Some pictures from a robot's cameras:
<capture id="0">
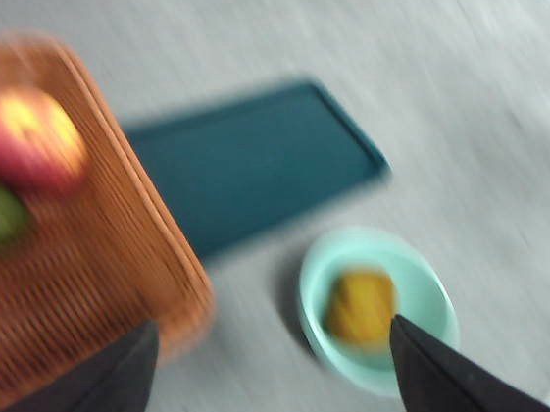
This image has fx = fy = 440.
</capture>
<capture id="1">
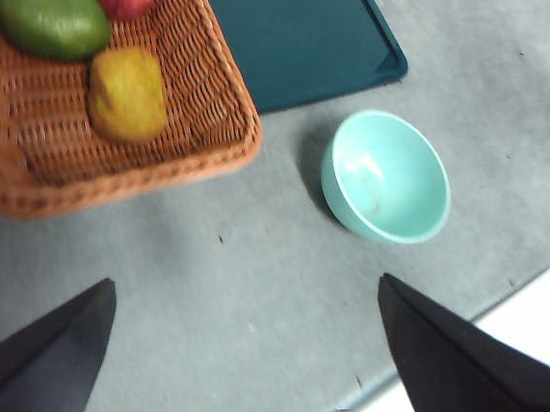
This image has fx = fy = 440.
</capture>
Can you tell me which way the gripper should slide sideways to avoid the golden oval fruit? Right.
